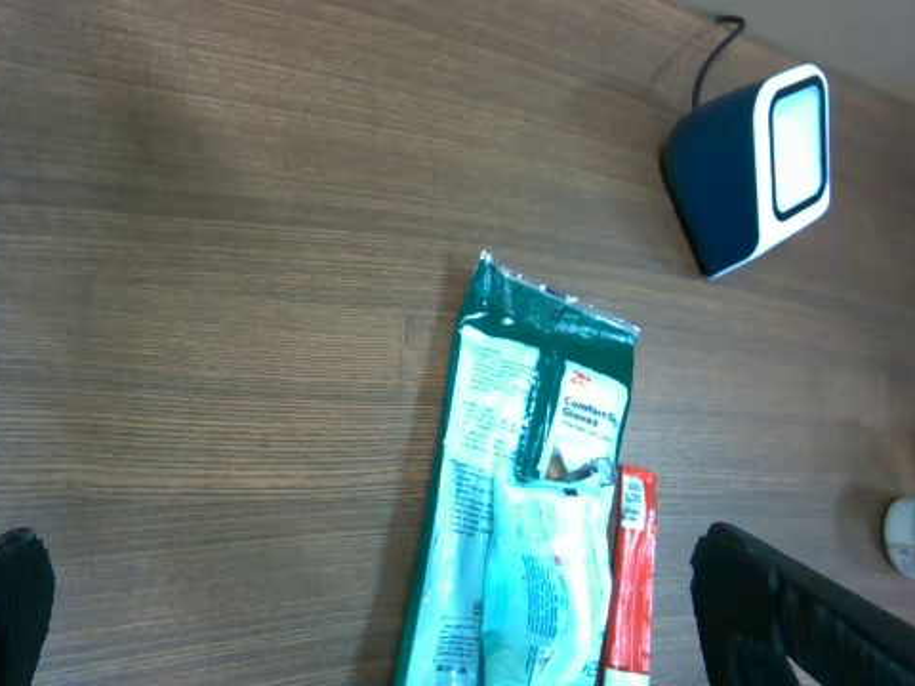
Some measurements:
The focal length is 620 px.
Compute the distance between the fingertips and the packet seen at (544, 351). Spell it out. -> two hundred ninety-six millimetres
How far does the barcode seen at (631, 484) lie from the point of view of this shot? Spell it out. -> three hundred ninety-four millimetres
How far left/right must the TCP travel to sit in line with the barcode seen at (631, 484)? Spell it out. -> one hundred sixty-four millimetres right
